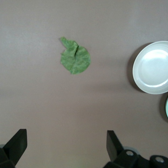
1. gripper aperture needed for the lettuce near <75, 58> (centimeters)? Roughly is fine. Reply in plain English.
11cm or so.
